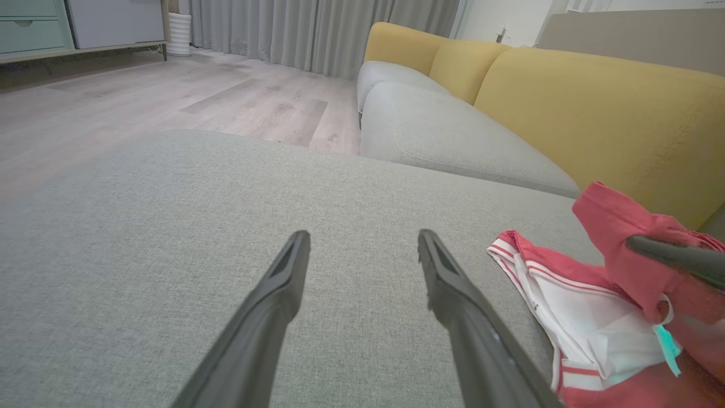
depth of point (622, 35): 104.8 cm.
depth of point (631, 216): 19.9 cm.
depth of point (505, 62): 134.0 cm.
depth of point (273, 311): 7.1 cm.
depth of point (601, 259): 32.6 cm.
